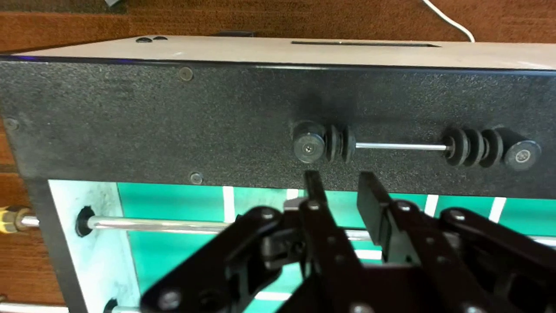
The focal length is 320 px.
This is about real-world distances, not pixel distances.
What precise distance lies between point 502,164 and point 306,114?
17.7 cm

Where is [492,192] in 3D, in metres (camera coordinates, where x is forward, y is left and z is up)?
(0.290, -0.193, -0.032)

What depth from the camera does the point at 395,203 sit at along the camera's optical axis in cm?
12.9

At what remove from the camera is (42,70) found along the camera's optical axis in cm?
27.0

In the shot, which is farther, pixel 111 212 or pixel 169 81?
pixel 111 212

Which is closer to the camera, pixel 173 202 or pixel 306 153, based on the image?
pixel 306 153

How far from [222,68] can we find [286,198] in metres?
0.221

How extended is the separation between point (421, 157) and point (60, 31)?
1288 millimetres

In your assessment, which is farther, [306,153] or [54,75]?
[54,75]

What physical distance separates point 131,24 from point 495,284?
48.89 inches

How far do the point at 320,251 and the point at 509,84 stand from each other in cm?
25.1

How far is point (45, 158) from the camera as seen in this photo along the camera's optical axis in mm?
302

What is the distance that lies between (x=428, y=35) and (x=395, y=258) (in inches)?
44.85

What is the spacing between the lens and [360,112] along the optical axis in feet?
0.879

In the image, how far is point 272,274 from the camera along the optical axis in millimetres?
121

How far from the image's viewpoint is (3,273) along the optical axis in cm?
140.5

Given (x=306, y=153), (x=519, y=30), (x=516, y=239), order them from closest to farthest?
1. (x=516, y=239)
2. (x=306, y=153)
3. (x=519, y=30)

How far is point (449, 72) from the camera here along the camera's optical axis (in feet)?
0.830

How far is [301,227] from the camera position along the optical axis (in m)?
0.120

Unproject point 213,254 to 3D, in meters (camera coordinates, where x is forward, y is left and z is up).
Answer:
(0.098, 0.020, -0.030)

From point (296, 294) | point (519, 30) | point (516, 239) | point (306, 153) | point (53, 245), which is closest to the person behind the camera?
point (296, 294)

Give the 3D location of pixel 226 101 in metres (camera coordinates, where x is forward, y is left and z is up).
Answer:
(0.270, 0.045, 0.048)

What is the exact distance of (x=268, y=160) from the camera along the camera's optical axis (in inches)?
11.37
